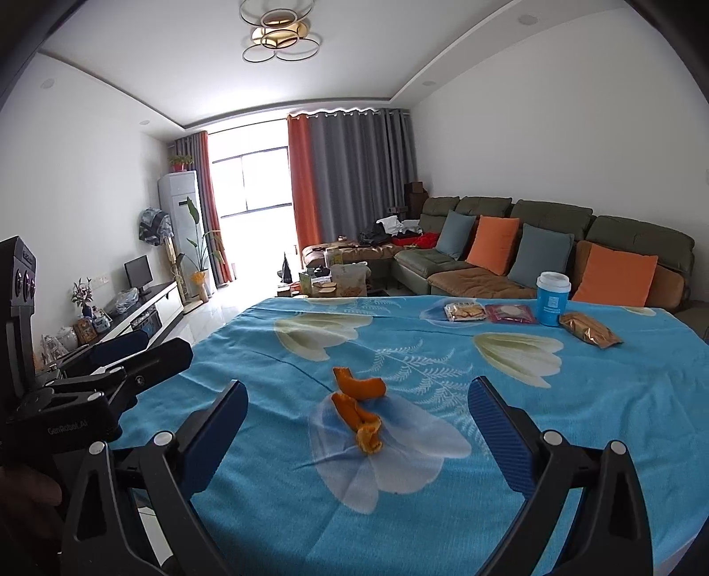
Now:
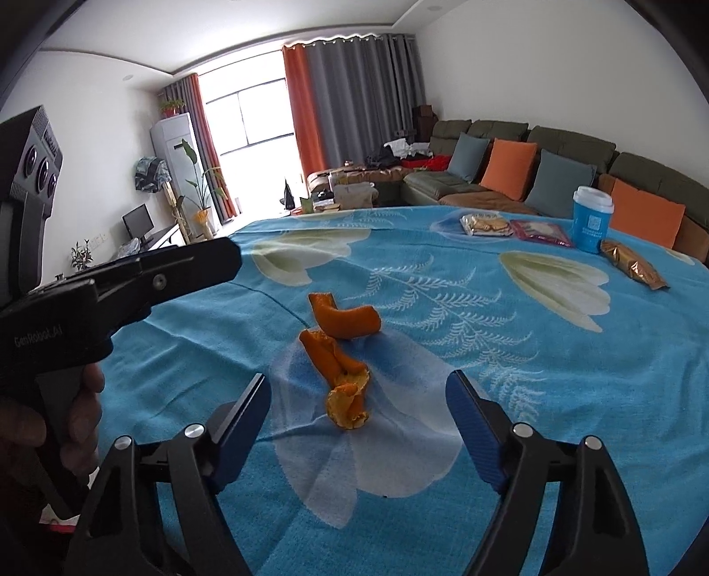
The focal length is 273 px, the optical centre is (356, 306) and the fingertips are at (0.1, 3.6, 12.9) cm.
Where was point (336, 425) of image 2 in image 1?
[362, 451]
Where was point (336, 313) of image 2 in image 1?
[354, 381]
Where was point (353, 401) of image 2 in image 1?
[372, 436]
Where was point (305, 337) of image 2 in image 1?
[335, 397]
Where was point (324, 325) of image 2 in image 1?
[345, 390]
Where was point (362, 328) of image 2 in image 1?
[373, 393]
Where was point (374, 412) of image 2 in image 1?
[385, 445]
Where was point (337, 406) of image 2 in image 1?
[363, 438]
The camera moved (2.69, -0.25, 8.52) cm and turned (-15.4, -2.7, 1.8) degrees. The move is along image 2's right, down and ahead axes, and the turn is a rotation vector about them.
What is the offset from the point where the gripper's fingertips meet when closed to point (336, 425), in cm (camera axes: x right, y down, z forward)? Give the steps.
Same point in image 1: (362, 451)
Lens distortion: too large to triangulate
Depth ≈ 13.9 cm
Right of the camera ≈ -1.1 cm
Down from the camera ≈ 6.5 cm
Offset = (right, down, depth) − fingertips = (-1.1, 6.5, 13.9) − (0.1, 3.6, 12.9) = (-1.2, 2.9, 1.0) cm
Between the fingers? no
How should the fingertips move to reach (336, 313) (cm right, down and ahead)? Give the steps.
Same point in image 1: (354, 381)
Lens distortion: small
With the camera's turn undone = (354, 381) rotated by (15.4, 2.7, -1.8) degrees = (368, 306)
Shift in x = 368 − 336 = 32 px
Pixels from centre = 368 − 356 = 12 px
Depth = (focal length × move right − pixels from centre × move ahead) ÷ shift = (273 × 2.69 − 12 × 8.52) ÷ 32 = (734.37 − 102.24) ÷ 32 = 632.13 ÷ 32 = 19.8 cm
Right of the camera = (x − centre x) × depth ÷ focal length = (336 − 356) × 19.8 ÷ 273 = -1.5 cm
Down from the camera = (y − centre y) × depth ÷ focal length = (313 − 306) × 19.8 ÷ 273 = 0.5 cm
Offset = (right, down, depth) − fingertips = (-1.5, 0.5, 19.8) − (0.1, 3.6, 12.9) = (-1.6, -3.1, 6.9) cm
Between the fingers? no
